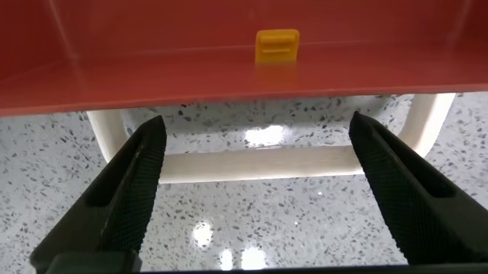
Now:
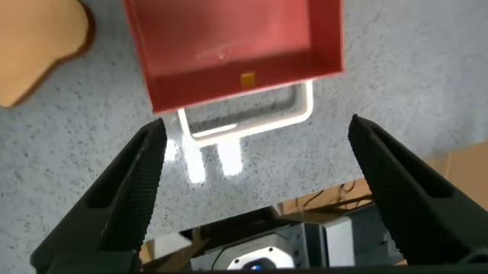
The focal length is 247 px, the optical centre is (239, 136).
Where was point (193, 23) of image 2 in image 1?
out of view
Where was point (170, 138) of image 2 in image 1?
hidden
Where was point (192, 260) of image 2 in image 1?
out of view
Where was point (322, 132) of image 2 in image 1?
hidden
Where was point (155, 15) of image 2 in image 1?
out of view
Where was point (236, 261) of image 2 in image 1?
out of view
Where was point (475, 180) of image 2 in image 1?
out of view
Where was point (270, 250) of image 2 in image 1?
out of view
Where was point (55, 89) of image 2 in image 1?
out of view
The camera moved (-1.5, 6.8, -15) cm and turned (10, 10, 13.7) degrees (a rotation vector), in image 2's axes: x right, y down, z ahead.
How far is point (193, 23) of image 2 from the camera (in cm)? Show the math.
Same point in image 1: out of view, so can't triangulate
Estimated depth: about 25.6 cm
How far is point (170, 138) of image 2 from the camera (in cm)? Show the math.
Same point in image 1: hidden, so can't triangulate
Estimated depth: about 28.2 cm
